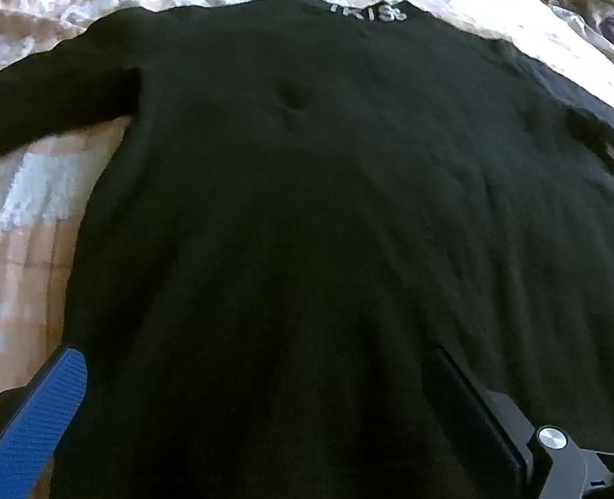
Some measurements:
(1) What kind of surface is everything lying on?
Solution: It is lying on a light-coloured, patterned cloth with pale and tan patches, which looks like a blanket or bedding.
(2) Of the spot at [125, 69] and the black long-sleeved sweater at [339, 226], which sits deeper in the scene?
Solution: The spot at [125, 69].
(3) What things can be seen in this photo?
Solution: A black garment with pale lettering at the neckline, a patterned cloth beneath it, and parts of a gripper with a blue piece and a black piece at the bottom edge.
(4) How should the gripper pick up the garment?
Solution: Pinch a fold or an edge of the cloth gently and lift slowly so it doesn't snag or stretch.
